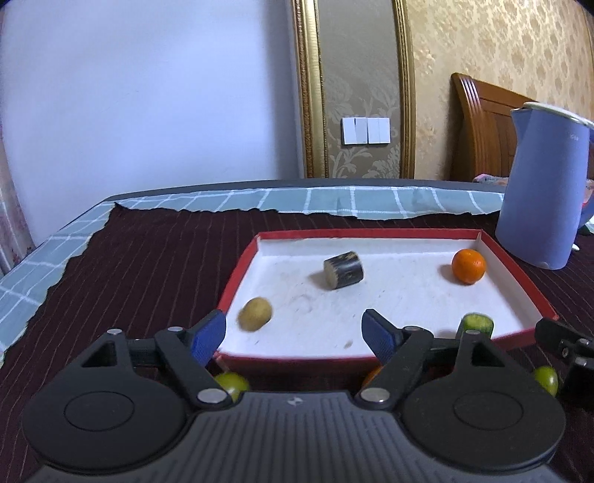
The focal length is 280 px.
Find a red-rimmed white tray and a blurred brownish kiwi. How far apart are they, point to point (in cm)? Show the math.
Red-rimmed white tray: pixel (520, 275), depth: about 23.9 cm
Blurred brownish kiwi: pixel (255, 314), depth: about 24.9 cm
Gap across the image: about 29.4 cm
Depth gap = 24.9 - 23.9 = 1.0 cm
Straight-line distance = sqrt(gap across the image^2 + depth gap^2) = sqrt(29.4^2 + 1.0^2) = 29.4 cm
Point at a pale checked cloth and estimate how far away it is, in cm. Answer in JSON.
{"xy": [297, 199], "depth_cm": 54.5}
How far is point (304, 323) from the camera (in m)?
0.258
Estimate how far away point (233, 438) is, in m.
0.046
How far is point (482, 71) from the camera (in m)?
0.823
